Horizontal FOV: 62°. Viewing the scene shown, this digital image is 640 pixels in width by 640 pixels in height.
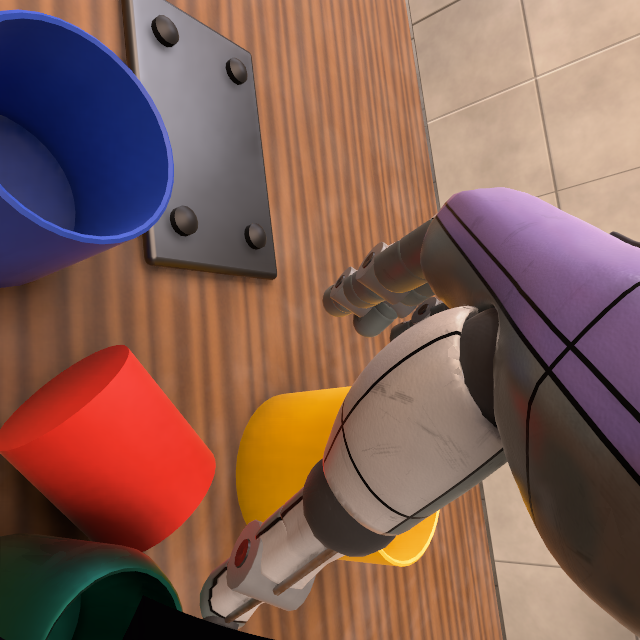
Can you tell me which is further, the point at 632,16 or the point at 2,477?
the point at 632,16

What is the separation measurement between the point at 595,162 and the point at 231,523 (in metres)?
1.19

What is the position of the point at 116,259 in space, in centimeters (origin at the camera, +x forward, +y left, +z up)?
(25.7, 9.9, 2.9)

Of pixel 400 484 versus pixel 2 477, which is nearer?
pixel 400 484

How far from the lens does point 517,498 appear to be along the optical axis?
1.25 metres

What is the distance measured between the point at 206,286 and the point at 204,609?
19.1 centimetres

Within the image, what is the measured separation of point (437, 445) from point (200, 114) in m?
0.28

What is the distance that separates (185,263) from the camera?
0.28 metres

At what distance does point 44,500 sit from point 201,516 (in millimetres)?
83

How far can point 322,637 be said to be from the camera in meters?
0.33

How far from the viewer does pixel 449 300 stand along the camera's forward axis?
11.7 centimetres

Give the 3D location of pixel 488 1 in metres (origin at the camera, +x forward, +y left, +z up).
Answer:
(1.316, -0.419, 0.792)

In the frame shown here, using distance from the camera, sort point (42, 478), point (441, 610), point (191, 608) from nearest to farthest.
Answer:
point (42, 478) < point (191, 608) < point (441, 610)

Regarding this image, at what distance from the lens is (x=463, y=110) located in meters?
1.35

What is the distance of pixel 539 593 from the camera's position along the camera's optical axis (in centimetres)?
121.2

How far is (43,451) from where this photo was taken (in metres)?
0.17

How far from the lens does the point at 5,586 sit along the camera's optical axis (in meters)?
0.16

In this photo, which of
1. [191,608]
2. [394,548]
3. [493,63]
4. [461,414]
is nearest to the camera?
[461,414]

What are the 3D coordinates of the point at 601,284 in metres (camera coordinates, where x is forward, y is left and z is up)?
(0.071, -0.038, 0.005)

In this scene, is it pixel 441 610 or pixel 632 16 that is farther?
pixel 632 16

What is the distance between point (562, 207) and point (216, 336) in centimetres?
112.1

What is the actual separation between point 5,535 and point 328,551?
15.0 centimetres

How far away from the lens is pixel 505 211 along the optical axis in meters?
0.11
